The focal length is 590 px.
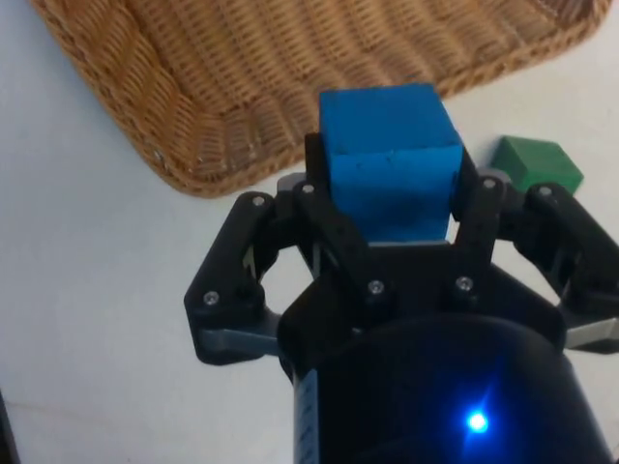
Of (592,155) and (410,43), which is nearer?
(410,43)

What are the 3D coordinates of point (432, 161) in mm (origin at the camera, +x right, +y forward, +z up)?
(39, 189, 26)

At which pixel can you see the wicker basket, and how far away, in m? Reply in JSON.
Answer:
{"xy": [194, 116], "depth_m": 0.406}

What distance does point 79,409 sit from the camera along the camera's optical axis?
63.6 centimetres

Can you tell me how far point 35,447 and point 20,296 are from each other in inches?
9.66

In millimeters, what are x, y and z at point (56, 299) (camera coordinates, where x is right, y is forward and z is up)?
(-228, 529, -51)

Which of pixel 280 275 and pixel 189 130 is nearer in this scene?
pixel 189 130

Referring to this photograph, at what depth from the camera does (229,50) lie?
0.386 metres

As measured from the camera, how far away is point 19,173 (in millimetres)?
444

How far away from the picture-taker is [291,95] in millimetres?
401

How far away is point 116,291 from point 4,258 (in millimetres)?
94

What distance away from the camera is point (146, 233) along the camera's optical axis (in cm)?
49.3

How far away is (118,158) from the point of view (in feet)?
1.459

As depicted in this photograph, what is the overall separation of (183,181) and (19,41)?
138 millimetres

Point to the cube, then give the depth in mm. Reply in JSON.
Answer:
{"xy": [389, 159], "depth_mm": 188}

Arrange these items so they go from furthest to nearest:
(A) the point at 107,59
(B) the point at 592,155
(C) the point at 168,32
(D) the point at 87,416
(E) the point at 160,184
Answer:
(D) the point at 87,416, (B) the point at 592,155, (E) the point at 160,184, (C) the point at 168,32, (A) the point at 107,59

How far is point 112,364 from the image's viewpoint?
1.952ft

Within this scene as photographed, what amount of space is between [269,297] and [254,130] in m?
0.202

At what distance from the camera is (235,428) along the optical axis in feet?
2.268
